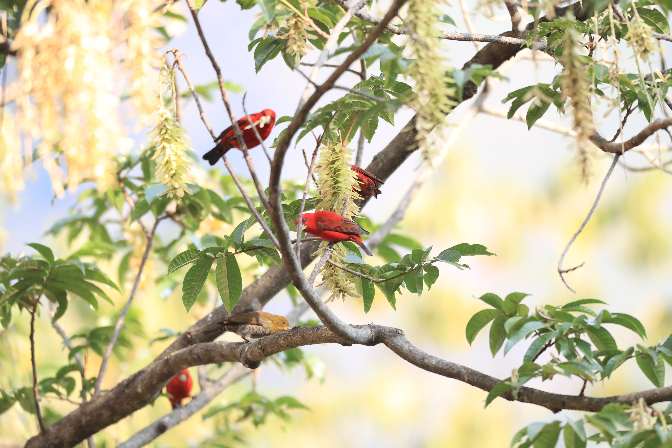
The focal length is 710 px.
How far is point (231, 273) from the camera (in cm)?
110.3
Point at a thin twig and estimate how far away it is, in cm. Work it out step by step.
Position in the image: (124, 311)
Edges: (93, 396), (159, 219)
Size in the image = sqrt((159 - 93)^2 + (396 - 219)^2) = 189 px
Actual size ≈ 40.4 cm
Distance from the camera = focal length * actual size / size in the image = 710 * 40.4 / 189 = 151.8 cm
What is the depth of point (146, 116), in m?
0.94
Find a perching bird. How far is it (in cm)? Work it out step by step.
Position in the image: (253, 324)
Edges: (203, 332), (288, 322)
Size in the image = sqrt((288 - 203)^2 + (332 - 322)^2) = 86 px
Actual size ≈ 16.7 cm
Distance from the camera = focal length * actual size / size in the image = 710 * 16.7 / 86 = 137.9 cm
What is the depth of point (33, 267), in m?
1.37
